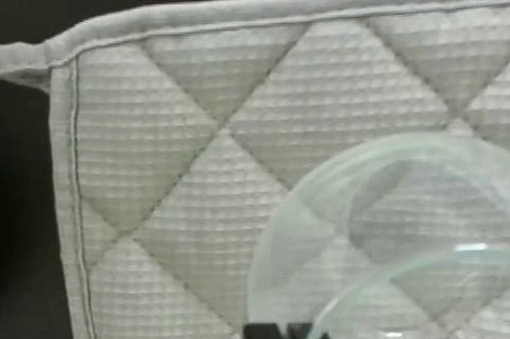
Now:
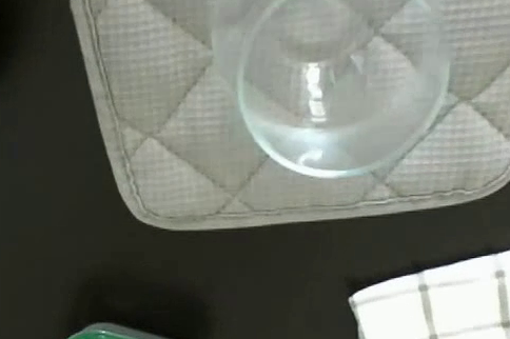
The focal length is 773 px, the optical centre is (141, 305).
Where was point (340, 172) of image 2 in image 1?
out of view
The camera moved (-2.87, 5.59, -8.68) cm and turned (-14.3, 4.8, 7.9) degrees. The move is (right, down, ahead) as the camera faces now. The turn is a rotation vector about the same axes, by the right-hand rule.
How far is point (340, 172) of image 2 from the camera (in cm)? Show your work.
In image 1: out of view, so can't triangulate
Depth by eye: about 38.4 cm
